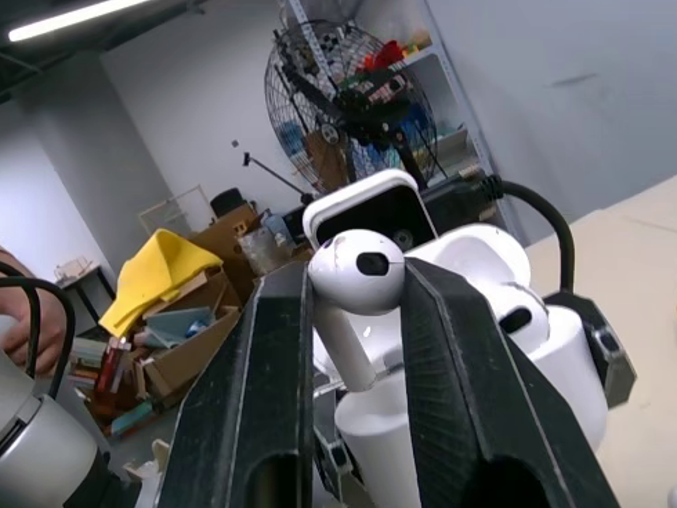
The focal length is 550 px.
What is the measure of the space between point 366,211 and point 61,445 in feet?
0.622

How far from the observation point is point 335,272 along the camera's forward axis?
0.098m

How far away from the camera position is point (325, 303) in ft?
0.334

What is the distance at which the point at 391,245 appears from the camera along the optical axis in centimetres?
10.2

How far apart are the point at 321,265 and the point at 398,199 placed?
0.123 meters

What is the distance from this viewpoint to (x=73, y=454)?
0.267 meters

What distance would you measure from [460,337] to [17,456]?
252 millimetres

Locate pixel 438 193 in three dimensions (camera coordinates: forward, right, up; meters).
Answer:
(0.221, 0.040, 0.024)

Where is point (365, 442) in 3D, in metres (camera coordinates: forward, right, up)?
(0.116, 0.006, -0.040)

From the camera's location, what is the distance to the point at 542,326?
0.129 meters

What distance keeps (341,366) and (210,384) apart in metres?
0.055

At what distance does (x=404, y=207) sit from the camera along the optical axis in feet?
0.710

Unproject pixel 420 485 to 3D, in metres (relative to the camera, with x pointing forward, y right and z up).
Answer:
(0.076, 0.011, -0.032)

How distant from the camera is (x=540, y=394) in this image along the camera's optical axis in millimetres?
66

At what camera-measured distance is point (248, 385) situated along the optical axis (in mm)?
64

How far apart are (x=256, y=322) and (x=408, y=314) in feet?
0.101

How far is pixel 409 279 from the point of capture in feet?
0.316

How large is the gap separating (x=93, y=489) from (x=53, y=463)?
2.8cm
